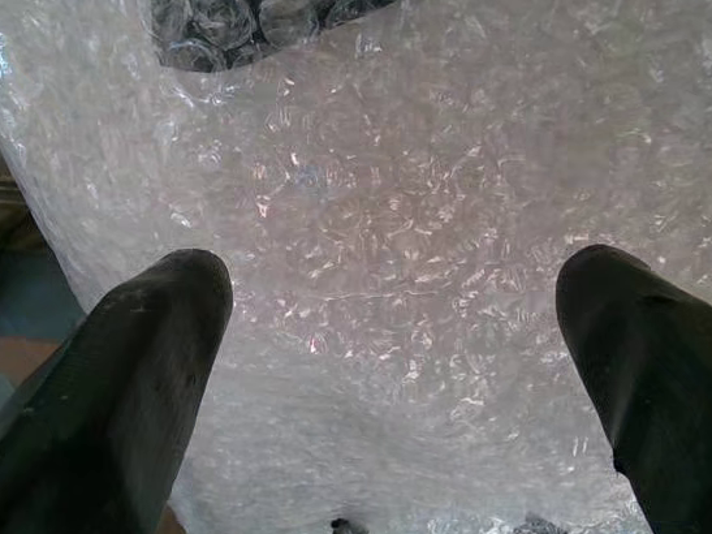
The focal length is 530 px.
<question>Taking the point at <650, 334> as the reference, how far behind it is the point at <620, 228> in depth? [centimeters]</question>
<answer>approximately 5.5 cm</answer>
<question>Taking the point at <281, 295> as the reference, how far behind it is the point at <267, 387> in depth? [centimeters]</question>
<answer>approximately 3.2 cm</answer>
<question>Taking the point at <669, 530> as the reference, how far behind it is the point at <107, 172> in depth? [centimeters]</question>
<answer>approximately 6.9 cm</answer>
